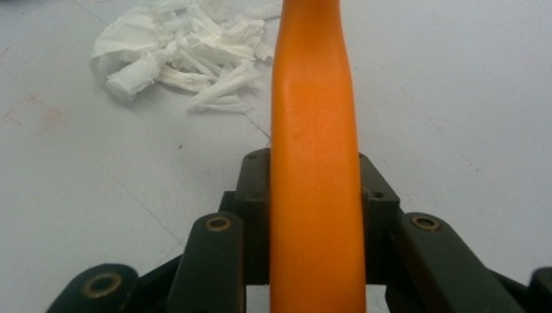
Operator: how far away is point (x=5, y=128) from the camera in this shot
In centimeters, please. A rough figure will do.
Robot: Somewhere near 24 centimeters.
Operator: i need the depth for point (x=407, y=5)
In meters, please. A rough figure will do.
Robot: Depth: 0.27 meters.
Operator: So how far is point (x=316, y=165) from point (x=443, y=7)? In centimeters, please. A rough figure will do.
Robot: It's about 26 centimeters.
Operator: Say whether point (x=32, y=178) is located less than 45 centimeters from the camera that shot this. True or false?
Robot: true
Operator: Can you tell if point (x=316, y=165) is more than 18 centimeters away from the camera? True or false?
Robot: false
